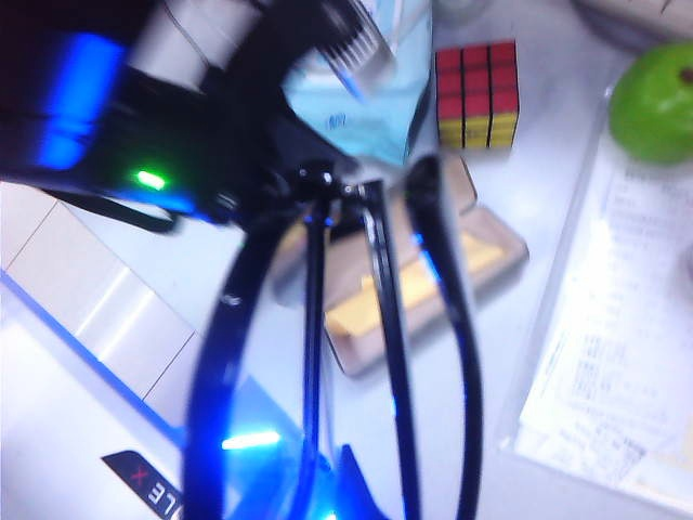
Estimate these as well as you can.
**Given the spot at (22, 81) and the spot at (563, 431), return the one closer to the camera.**
spot at (22, 81)

**If you measured from the camera, would the spot at (562, 379) or the spot at (128, 199) be closer?**
spot at (128, 199)

**What depth would a depth sensor at the camera report for the spot at (455, 462)? [cm]**
36.5

